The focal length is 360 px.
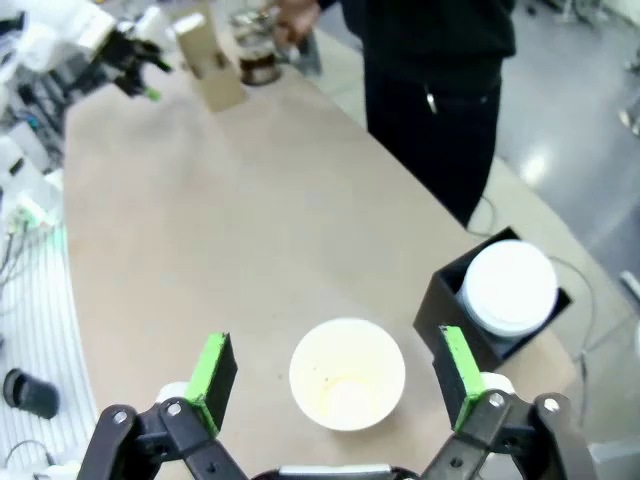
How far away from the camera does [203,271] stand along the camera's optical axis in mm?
523

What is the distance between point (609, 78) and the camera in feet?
7.750

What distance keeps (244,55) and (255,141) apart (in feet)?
0.784

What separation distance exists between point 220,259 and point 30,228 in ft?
2.262

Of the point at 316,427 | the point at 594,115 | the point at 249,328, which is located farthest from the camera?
the point at 594,115

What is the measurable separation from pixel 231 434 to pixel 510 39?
2.423ft

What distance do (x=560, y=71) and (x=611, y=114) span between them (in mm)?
612

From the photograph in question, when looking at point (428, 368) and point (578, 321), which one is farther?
point (578, 321)

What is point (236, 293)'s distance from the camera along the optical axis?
1.642 feet

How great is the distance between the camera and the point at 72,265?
552 millimetres

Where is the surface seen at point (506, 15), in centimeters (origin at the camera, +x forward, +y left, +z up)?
(46.2, -31.2, 38.9)

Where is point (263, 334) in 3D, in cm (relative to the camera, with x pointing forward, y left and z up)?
(46.6, 7.3, -11.2)

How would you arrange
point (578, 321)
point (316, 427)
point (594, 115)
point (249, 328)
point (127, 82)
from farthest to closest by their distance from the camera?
1. point (594, 115)
2. point (578, 321)
3. point (127, 82)
4. point (249, 328)
5. point (316, 427)

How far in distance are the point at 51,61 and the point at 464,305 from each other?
0.767 metres

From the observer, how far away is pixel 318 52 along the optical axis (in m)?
2.407

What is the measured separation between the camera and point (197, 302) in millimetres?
497

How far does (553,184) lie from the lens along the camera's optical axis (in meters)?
1.723

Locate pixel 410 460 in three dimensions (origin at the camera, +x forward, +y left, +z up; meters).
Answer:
(0.365, -0.105, -0.246)

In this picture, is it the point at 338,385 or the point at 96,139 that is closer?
the point at 338,385

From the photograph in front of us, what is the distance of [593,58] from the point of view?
256.4 cm

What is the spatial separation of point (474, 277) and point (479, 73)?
431 millimetres

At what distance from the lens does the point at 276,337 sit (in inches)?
18.20

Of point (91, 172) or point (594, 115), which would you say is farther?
point (594, 115)
